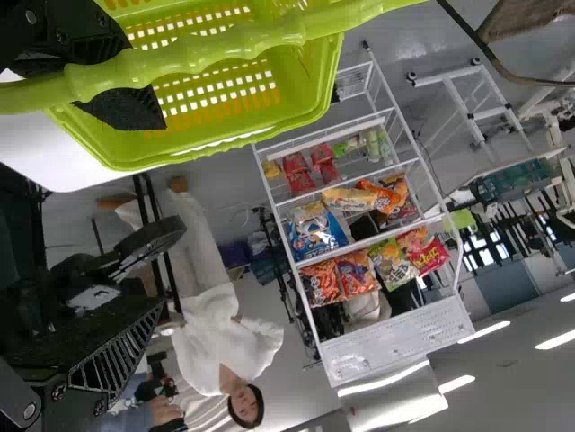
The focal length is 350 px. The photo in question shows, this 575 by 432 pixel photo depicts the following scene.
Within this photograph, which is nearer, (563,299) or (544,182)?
(544,182)

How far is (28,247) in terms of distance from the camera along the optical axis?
1157 millimetres

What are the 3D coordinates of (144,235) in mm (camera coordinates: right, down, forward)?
(-198, 32, 489)

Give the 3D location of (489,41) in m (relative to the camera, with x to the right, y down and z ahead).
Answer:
(0.755, -0.637, 1.303)

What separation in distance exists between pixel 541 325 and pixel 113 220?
7.161 meters

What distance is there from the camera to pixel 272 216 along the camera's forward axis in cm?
359.8

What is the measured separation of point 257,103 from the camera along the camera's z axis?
0.423 metres

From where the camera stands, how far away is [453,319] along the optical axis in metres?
1.607

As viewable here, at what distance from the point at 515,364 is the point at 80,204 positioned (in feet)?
18.441

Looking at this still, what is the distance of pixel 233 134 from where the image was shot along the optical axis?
0.411 meters

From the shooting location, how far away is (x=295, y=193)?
1.693 metres

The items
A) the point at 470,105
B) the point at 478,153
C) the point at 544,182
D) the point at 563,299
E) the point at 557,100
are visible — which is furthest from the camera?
the point at 563,299

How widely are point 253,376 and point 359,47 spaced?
193.6cm

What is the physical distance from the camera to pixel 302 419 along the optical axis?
3505mm

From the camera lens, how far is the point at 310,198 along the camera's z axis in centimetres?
158.6

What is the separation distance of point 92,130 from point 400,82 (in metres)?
2.149

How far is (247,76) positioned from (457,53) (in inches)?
83.18

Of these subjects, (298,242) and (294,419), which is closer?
(298,242)

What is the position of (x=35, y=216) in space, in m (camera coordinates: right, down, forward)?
(-0.865, 0.013, 1.202)

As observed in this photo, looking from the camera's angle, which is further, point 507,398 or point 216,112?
point 507,398

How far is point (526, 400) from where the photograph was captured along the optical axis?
3.705 m

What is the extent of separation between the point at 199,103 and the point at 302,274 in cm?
132.3

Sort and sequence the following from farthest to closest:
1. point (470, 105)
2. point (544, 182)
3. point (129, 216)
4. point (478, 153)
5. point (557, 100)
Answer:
point (478, 153)
point (557, 100)
point (470, 105)
point (129, 216)
point (544, 182)
